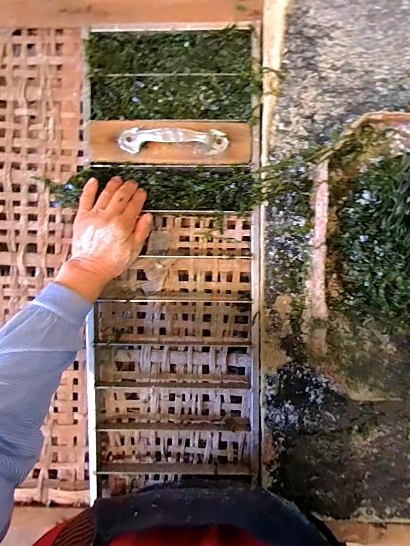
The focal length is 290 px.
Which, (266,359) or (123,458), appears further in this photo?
(123,458)

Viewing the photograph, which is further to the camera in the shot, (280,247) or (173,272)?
(173,272)

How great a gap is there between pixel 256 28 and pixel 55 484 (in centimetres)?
73.3

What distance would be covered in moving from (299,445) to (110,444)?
0.28 metres

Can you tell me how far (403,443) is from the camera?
15.94 inches

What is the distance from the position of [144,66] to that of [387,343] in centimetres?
50.8

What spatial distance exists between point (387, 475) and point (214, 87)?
0.60 m

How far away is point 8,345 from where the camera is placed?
290 millimetres

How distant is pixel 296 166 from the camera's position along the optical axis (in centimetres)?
38.7

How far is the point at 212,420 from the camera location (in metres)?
0.44

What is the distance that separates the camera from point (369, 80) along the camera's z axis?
380mm

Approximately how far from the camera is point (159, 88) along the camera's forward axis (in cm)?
40.9

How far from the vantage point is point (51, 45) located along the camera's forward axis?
432 mm

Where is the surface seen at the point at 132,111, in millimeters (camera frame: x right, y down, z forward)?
(-104, -229, 411)

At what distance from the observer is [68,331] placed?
1.073ft

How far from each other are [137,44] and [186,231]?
272mm

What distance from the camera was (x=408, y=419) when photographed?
402 mm

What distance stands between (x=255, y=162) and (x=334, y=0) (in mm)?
226

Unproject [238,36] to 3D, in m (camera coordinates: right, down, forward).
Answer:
(0.046, -0.328, 0.399)

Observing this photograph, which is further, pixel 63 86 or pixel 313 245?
pixel 63 86

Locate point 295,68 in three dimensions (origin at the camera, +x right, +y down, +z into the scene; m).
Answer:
(0.121, -0.271, 0.382)
